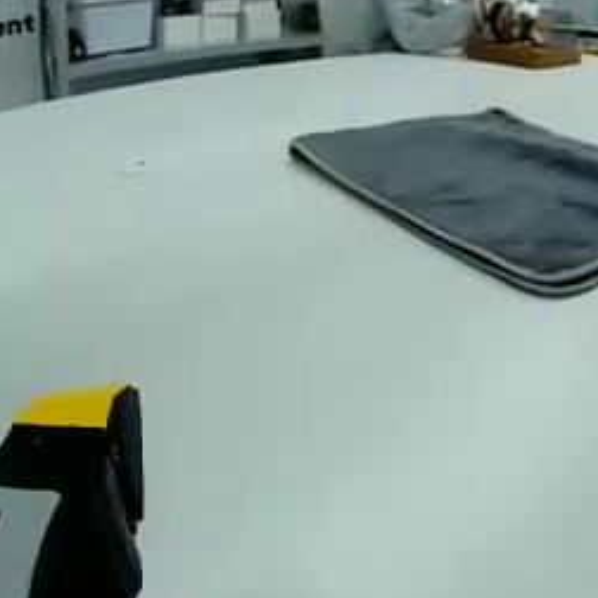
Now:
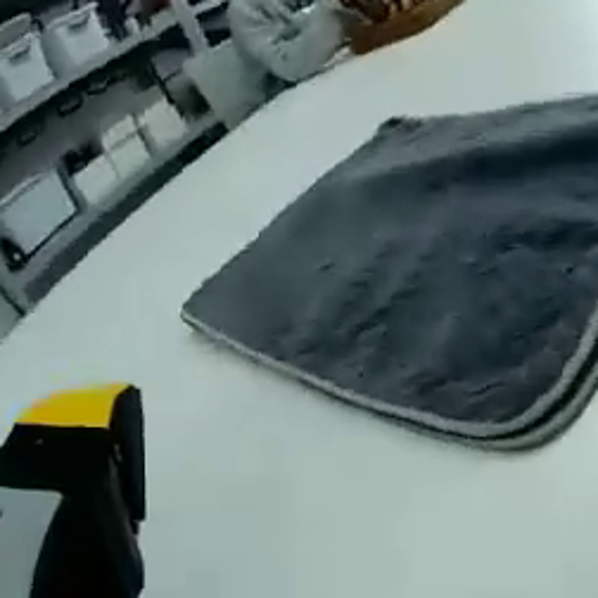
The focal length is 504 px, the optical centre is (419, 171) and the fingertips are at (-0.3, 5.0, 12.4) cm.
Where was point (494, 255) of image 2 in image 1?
[557, 205]
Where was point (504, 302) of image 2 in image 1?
[554, 226]
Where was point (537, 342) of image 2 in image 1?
[570, 249]
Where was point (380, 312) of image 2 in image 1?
[467, 200]
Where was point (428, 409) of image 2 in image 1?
[490, 250]
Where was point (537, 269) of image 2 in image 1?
[581, 221]
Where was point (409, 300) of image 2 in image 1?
[490, 202]
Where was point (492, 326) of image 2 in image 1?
[543, 232]
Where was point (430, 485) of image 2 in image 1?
[465, 297]
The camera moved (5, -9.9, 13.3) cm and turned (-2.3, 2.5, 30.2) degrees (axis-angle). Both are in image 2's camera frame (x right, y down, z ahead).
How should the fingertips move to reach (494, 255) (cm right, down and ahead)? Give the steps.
Same point in image 1: (557, 205)
Lens distortion: small
With the camera's turn undone = (557, 205) rotated by (2.3, -2.5, -30.2) degrees = (528, 118)
Shift in y = 118 - 255 = -137 px
Pixels from centre = 118 - 171 = -53 px
Depth = (focal length * move down - pixels from centre * move ahead) / shift = (504 * (-9.9) - (-53) * 13.3) / (-137) = (-4989.6 - (-704.9)) / (-137) = -4284.7 / (-137) = 31.3 cm
Right of the camera = (x - centre x) * depth / focal length = (494 - 419) * 31.3 / 504 = 4.7 cm
Down from the camera = (y - centre y) * depth / focal length = (255 - 171) * 31.3 / 504 = 5.2 cm
Offset = (right, down, depth) - fingertips = (4.7, 5.2, 31.3) - (-0.3, 5.0, 12.4) = (5.0, 0.2, 18.9) cm
If I closed now, would that point be between the fingertips? no
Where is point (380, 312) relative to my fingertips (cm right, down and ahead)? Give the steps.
Same point in image 1: (467, 200)
Lens distortion: small
With the camera's turn undone = (467, 200) rotated by (2.3, -2.5, -30.2) degrees = (449, 158)
Shift in y = 158 - 312 = -154 px
Pixels from centre = 158 - 171 = -13 px
Depth = (focal length * move down - pixels from centre * move ahead) / shift = (504 * (-9.9) - (-13) * 13.3) / (-154) = (-4989.6 - (-172.9)) / (-154) = -4816.7 / (-154) = 31.3 cm
Right of the camera: about -2.5 cm
Down from the camera: about 9.0 cm
Offset = (right, down, depth) - fingertips = (-2.5, 9.0, 31.3) - (-0.3, 5.0, 12.4) = (-2.2, 4.0, 18.9) cm
If I closed now, would that point be between the fingertips? no
